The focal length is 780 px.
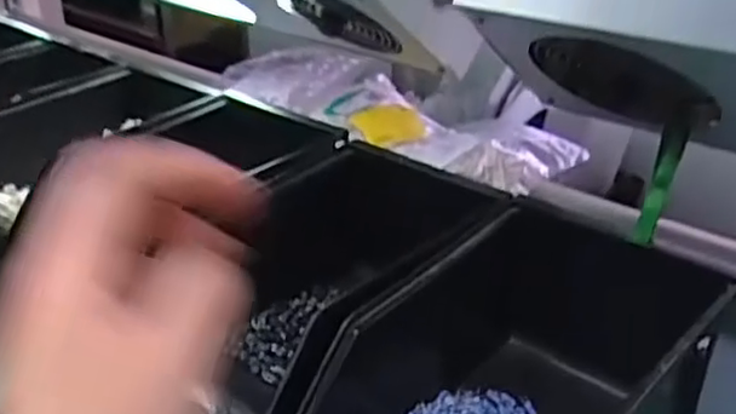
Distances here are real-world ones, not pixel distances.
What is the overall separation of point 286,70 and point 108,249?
30.55 inches

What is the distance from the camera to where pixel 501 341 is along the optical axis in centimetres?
57.5

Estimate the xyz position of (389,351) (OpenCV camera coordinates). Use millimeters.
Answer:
(16, 109, 585)

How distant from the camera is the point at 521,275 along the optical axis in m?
0.573

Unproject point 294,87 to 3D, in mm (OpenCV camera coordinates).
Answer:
(-87, -142, 925)

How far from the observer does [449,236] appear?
0.495 meters

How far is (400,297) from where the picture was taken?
44.4 centimetres

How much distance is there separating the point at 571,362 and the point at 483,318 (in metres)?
0.070

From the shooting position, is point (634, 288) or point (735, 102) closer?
point (735, 102)

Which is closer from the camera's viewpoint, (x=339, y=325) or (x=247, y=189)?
(x=247, y=189)

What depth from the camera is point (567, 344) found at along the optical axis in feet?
1.842

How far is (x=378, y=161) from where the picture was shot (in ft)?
2.054

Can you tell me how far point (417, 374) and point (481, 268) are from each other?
93mm

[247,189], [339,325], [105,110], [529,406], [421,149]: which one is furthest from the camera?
[105,110]

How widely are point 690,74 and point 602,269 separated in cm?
16.6

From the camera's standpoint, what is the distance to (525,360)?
57.0cm

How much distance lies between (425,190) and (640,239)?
0.747 feet

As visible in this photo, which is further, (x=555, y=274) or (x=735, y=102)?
(x=555, y=274)

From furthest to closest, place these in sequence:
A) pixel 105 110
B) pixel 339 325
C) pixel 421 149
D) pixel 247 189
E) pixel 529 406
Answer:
pixel 105 110 → pixel 421 149 → pixel 529 406 → pixel 339 325 → pixel 247 189

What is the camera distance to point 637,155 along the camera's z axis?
75.82 inches

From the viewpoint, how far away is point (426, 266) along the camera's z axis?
46.8cm

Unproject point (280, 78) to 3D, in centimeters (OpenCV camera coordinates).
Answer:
(-10.7, -15.8, 95.2)

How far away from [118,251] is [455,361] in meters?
0.403
